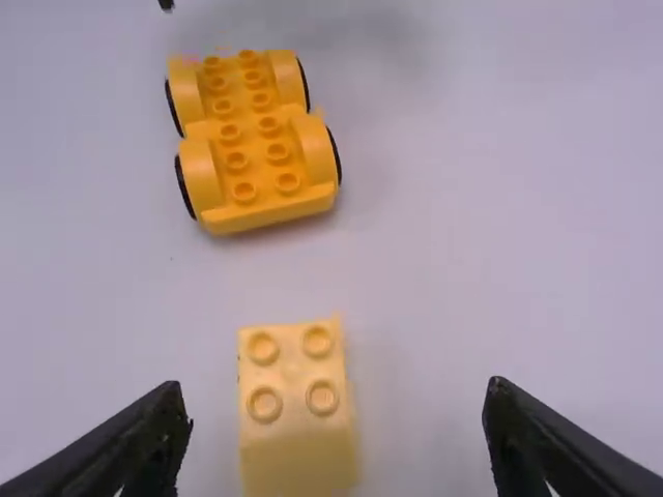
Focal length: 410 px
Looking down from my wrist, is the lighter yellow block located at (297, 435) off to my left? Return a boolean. True
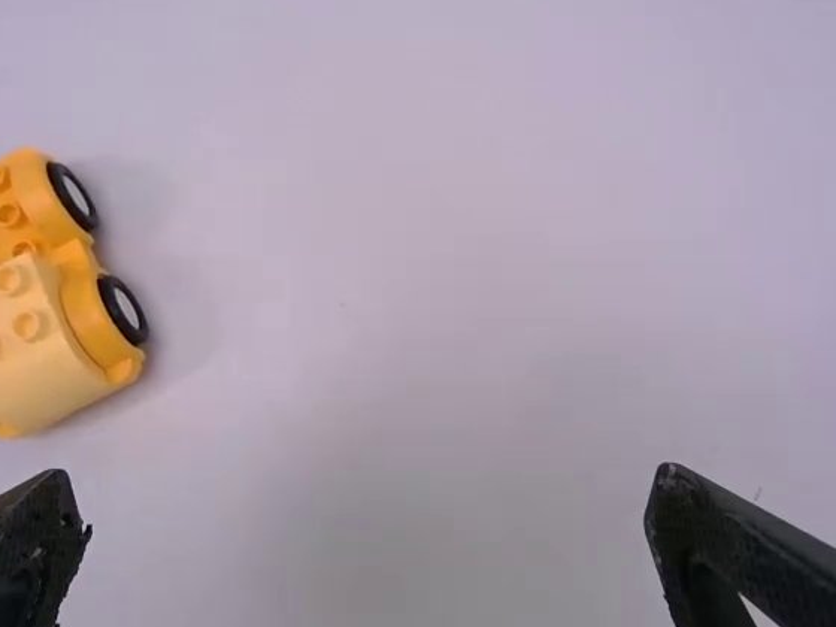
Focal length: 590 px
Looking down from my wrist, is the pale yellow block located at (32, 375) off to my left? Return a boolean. True
